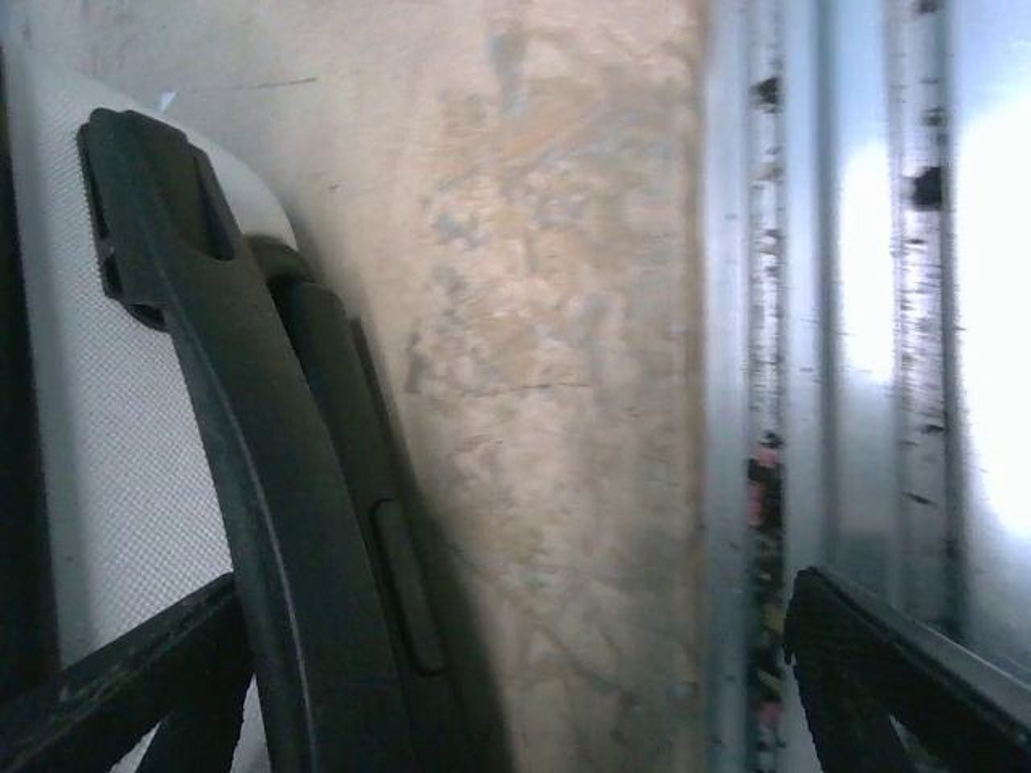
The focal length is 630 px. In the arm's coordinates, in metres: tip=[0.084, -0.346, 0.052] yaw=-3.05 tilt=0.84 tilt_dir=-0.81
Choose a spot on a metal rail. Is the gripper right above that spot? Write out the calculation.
Metal rail: pixel (838, 322)
Going straight down, the gripper lands at: (640, 571)
Gap right in the image ≈ 0.041 m
Gap up in the image ≈ 0.046 m
Image right, in the arm's axes = (cos(yaw), sin(yaw)) = (cos(-3.05), sin(-3.05)) = (-0.996, -0.091)
Image up, in the arm's axes = (-sin(yaw), cos(yaw)) = (0.091, -0.996)
Move = gap right × image right + gap up × image up = 0.041 × (-0.996, -0.091) + 0.046 × (0.091, -0.996) = (-0.037, -0.050) m
Target = tip + move = (0.084, -0.346) + (-0.037, -0.050) = (0.047, -0.396) m
Length of the move = √((-0.037)² + (-0.050)²) = 0.062 m
Lined up (within 0.02 m)? 0.062 ≥ 0.02, so no
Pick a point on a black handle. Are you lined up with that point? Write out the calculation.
Black handle: pixel (274, 532)
Going straight down, the gripper lands at: (640, 571)
Gap right in the image ≈ -0.025 m
Gap up in the image ≈ 0.012 m
Image right, in the arm's axes = (cos(yaw), sin(yaw)) = (cos(-3.05), sin(-3.05)) = (-0.996, -0.091)
Image up, in the arm's axes = (-sin(yaw), cos(yaw)) = (0.091, -0.996)
Move = gap right × image right + gap up × image up = -0.025 × (-0.996, -0.091) + 0.012 × (0.091, -0.996) = (0.026, -0.010) m
Target = tip + move = (0.084, -0.346) + (0.026, -0.010) = (0.110, -0.356) m
Length of the move = √(0.026² + (-0.010)²) = 0.028 m
Lined up (within 0.02 m)? 0.028 ≥ 0.02, so no
